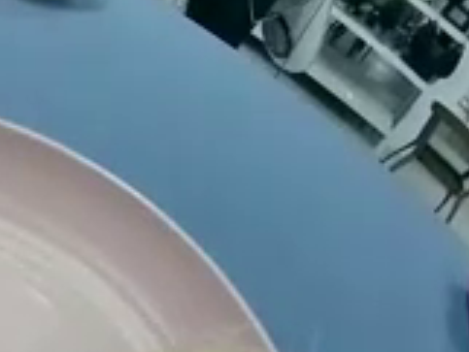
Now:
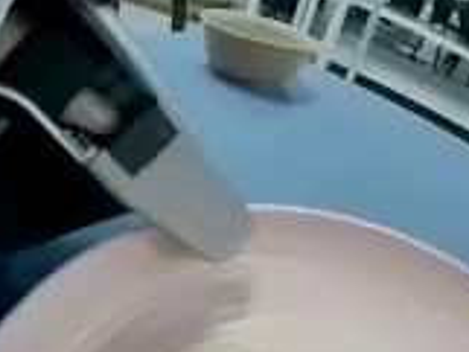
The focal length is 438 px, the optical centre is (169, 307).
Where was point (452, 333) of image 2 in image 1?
[101, 271]
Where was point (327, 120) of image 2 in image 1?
[106, 33]
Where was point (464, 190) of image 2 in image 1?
[242, 121]
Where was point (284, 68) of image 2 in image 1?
out of view
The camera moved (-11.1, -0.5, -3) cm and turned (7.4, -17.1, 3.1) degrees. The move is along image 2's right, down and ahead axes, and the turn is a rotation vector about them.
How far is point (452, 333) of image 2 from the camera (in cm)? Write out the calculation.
In image 1: (101, 271)
Lens distortion: too large to triangulate
Depth by eye ≈ 18.6 cm
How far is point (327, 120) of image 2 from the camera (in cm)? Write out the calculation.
In image 1: (106, 33)
Lens distortion: too large to triangulate
Depth by eye ≈ 35.6 cm
